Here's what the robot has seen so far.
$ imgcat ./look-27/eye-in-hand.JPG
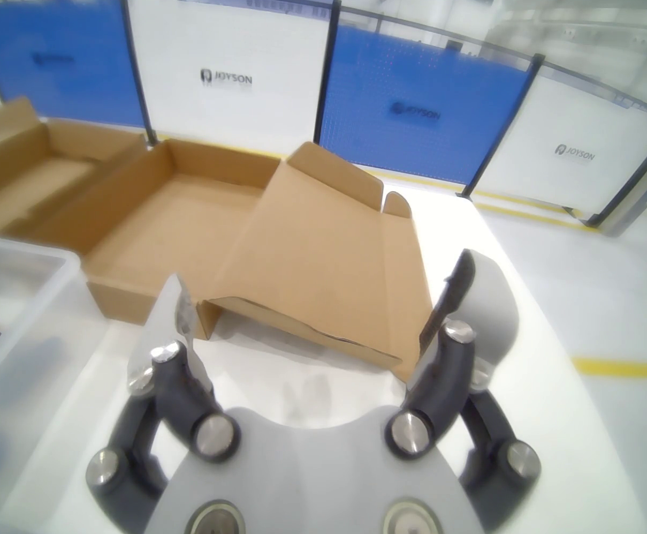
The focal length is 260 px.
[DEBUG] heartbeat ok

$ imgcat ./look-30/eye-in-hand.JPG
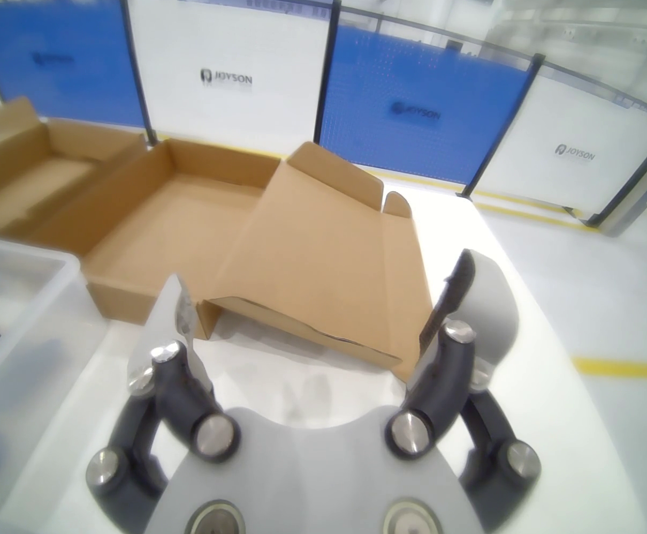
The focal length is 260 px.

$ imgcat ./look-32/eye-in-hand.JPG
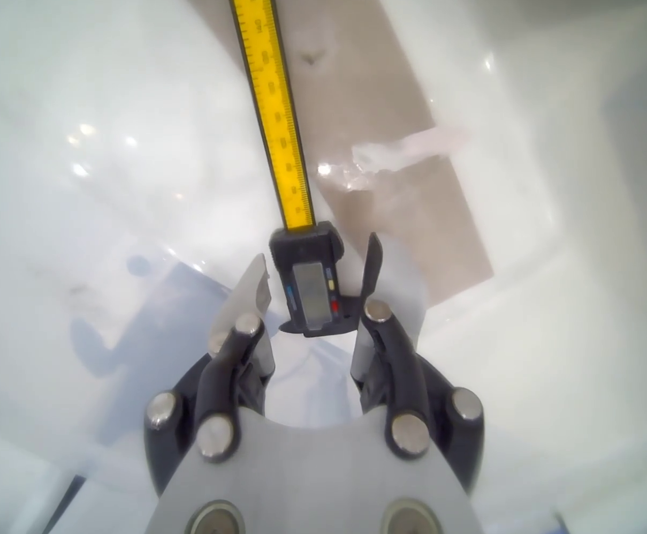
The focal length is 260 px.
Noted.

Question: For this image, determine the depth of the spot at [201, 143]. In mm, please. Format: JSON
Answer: {"value_mm": 114}

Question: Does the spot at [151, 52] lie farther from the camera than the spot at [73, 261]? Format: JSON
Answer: {"value": false}

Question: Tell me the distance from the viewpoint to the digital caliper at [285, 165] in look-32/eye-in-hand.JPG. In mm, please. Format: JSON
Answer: {"value_mm": 106}

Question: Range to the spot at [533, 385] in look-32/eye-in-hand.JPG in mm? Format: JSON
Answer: {"value_mm": 223}

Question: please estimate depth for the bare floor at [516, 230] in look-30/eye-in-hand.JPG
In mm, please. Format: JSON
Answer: {"value_mm": 2335}

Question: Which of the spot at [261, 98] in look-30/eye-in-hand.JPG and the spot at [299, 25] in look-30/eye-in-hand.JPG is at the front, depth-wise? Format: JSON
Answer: {"value": "spot at [299, 25] in look-30/eye-in-hand.JPG"}

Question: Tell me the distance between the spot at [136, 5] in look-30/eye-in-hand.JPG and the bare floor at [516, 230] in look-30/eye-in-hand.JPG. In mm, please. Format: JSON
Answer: {"value_mm": 3557}

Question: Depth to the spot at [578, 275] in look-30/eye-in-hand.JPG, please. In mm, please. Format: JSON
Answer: {"value_mm": 2023}

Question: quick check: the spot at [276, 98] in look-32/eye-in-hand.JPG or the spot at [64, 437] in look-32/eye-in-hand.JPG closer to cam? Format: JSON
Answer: {"value": "spot at [276, 98] in look-32/eye-in-hand.JPG"}

